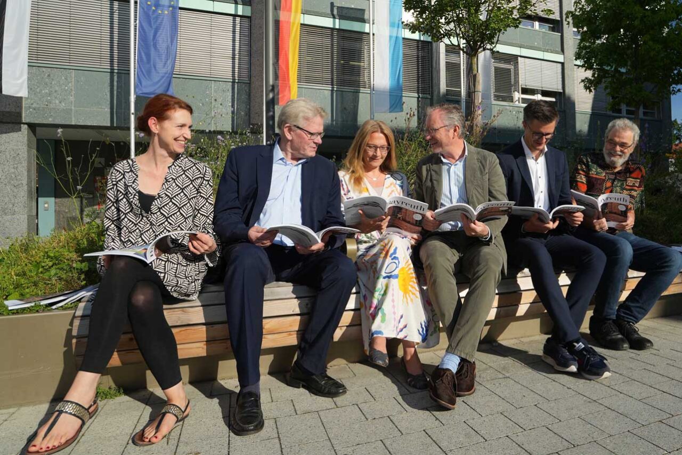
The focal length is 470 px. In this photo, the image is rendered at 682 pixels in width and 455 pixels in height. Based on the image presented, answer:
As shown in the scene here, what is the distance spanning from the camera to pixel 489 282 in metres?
2.96

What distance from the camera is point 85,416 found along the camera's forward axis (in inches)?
90.6

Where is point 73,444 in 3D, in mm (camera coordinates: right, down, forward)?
(-1313, 1061, 2305)

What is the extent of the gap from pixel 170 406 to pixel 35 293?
147 centimetres

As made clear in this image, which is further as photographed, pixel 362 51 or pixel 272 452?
pixel 362 51

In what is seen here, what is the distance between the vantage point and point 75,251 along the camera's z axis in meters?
3.57

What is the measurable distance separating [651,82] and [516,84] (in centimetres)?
442

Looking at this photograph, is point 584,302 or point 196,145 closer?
point 584,302

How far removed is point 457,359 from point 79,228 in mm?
3278

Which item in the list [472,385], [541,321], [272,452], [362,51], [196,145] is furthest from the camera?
[362,51]

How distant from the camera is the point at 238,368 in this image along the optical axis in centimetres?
259

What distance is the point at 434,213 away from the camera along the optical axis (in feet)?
9.93

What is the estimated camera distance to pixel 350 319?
307cm

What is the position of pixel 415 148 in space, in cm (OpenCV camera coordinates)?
(105, -112, 664)

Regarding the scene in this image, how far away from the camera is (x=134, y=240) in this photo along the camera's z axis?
2752 mm

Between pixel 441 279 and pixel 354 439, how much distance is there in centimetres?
115

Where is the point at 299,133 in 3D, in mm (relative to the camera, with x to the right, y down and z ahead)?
(-279, -634, 3178)

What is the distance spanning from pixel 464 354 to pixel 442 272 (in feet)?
1.71

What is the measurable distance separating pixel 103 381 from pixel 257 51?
40.0ft

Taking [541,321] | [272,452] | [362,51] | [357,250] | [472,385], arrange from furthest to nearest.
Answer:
[362,51] → [541,321] → [357,250] → [472,385] → [272,452]

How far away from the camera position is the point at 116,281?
2379 mm

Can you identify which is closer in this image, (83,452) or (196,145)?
(83,452)

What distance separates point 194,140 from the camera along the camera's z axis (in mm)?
9359
